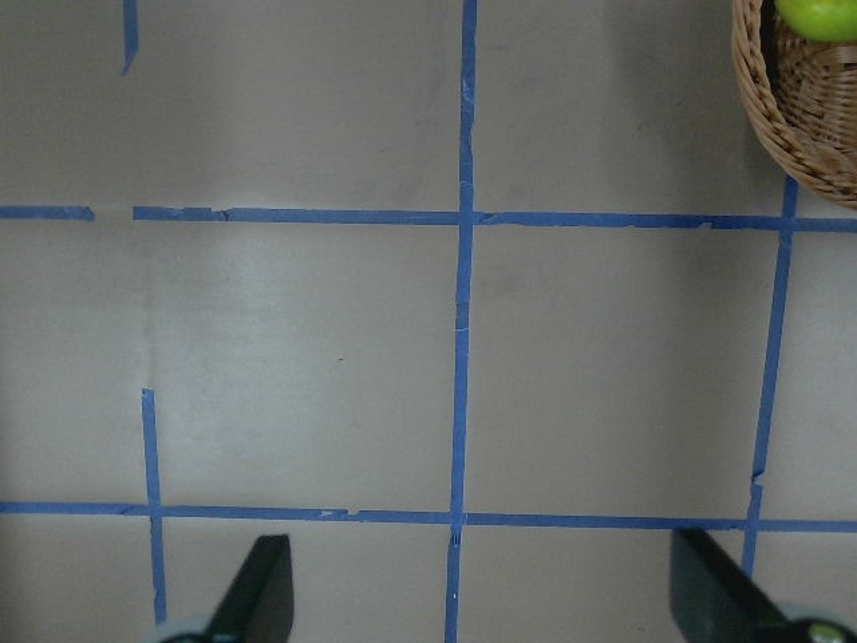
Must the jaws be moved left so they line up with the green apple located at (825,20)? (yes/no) No.
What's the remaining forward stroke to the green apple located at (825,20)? 239 mm.
